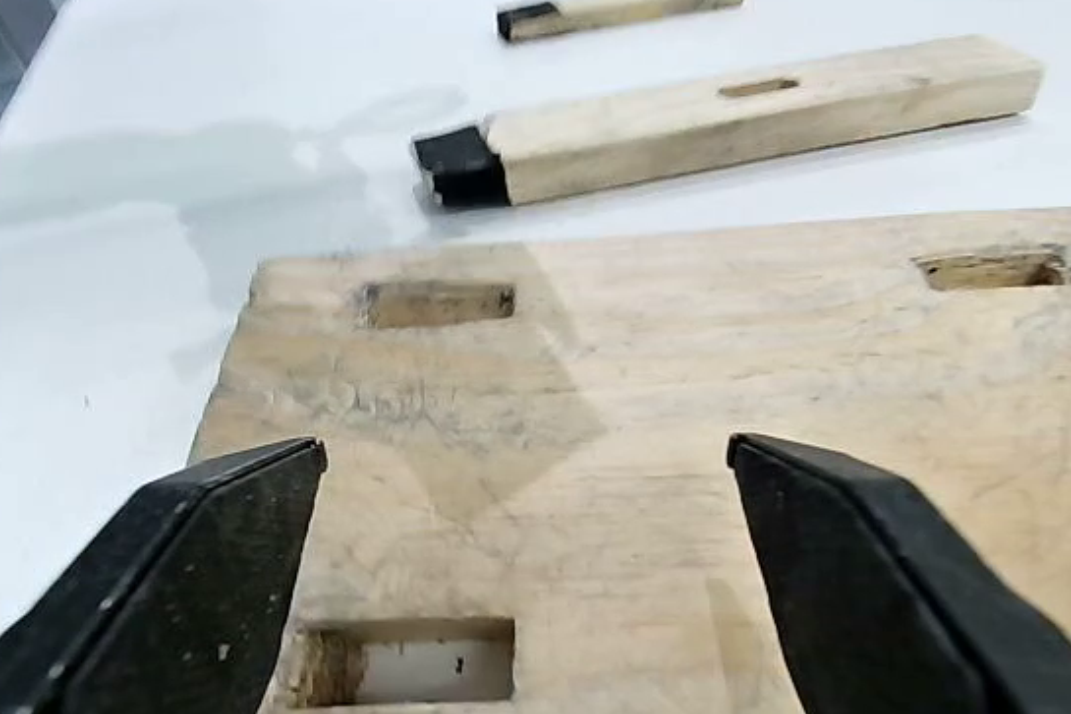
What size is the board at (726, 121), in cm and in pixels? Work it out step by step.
True span ≈ 23.1 cm
Opposite edges: (423, 173), (1039, 68)
Apparent span = √((1039 − 423)² + (173 − 68)²) = 625 px
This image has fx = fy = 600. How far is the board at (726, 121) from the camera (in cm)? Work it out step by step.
Depth = focal length × true span ÷ apparent span = 600 × 23.1 ÷ 625 = 22.2 cm
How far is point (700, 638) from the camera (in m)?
0.10
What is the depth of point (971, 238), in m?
0.15
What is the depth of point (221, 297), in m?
0.21
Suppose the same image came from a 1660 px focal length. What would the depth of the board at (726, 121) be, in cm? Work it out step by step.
Depth = focal length × true span ÷ apparent span = 1660 × 23.1 ÷ 625 = 61.4 cm
